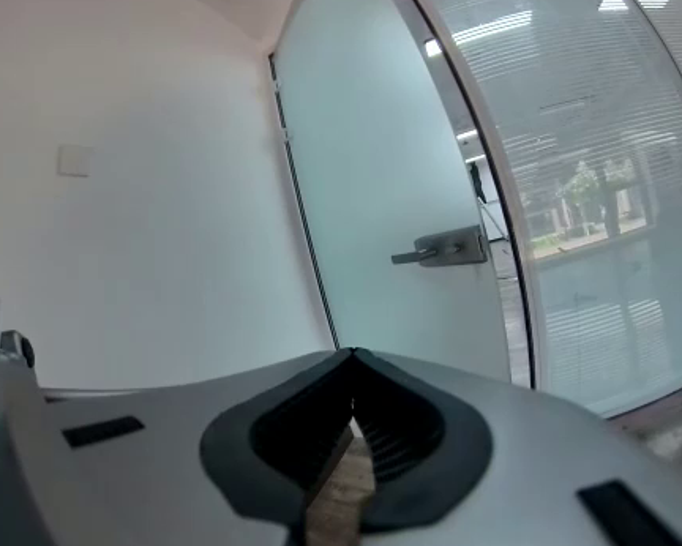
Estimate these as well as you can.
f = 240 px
how far the point at column 537, row 204 from the point at column 427, row 81
(Unit: mm) -> 656
Is the point at column 523, row 185 out past 400 mm from the camera? (Y/N) -> Y
Depth estimate for the point at column 215, row 333, please. (Unit: mm) -> 767
